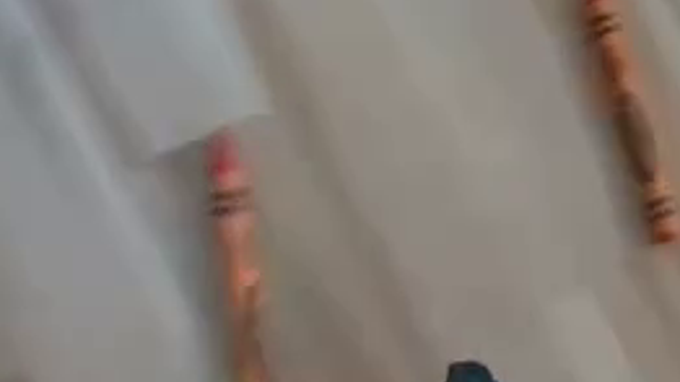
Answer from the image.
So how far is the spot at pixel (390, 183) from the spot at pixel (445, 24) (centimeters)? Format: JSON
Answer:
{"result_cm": 5.3}
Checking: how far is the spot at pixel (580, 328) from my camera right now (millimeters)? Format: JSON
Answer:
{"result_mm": 244}
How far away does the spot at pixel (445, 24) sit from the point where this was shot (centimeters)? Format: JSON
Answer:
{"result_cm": 26.3}
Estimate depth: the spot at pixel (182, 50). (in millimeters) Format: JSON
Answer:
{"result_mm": 257}
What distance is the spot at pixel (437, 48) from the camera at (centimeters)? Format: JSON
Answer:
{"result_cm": 26.1}
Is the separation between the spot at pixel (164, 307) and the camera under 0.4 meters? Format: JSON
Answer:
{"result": true}
